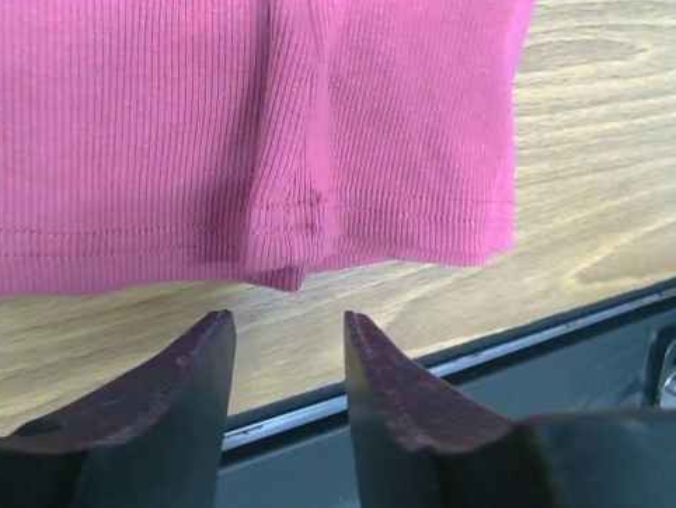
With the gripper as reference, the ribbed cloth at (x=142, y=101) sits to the left.
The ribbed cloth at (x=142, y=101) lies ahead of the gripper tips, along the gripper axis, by 36 mm.
